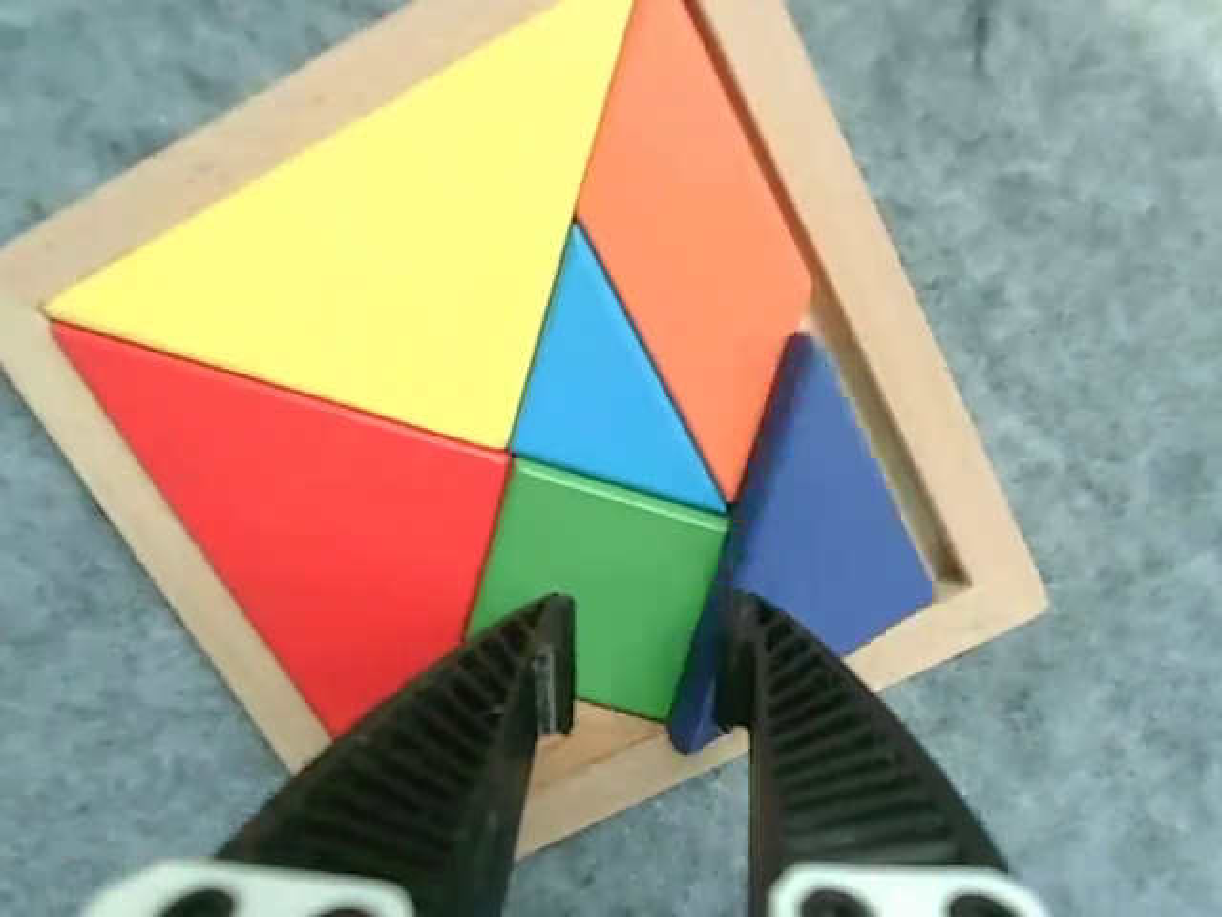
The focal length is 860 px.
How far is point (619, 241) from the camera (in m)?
0.118
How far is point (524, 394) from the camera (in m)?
0.123
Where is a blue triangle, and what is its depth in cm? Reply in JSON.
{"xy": [600, 419], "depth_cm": 12.4}
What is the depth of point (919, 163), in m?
0.125
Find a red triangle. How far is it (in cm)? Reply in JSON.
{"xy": [340, 520], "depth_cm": 12.8}
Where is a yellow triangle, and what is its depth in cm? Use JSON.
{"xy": [375, 276], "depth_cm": 11.8}
